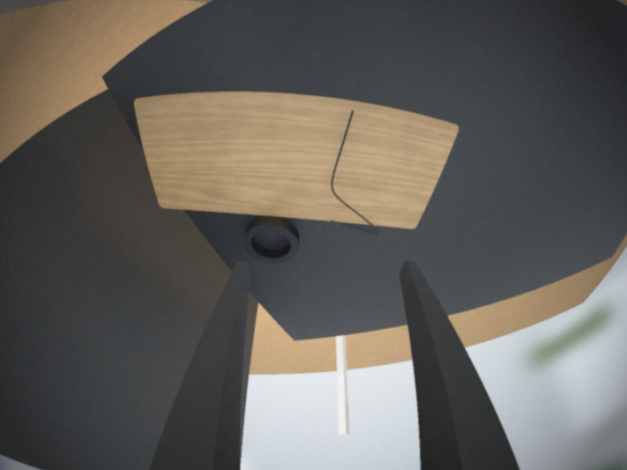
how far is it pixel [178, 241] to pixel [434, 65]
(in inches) 27.5 inches
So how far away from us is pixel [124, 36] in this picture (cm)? 80.6 centimetres
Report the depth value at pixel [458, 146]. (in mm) 353 millimetres
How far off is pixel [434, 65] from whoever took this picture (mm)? 269 millimetres
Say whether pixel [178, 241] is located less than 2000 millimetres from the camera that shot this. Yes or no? Yes
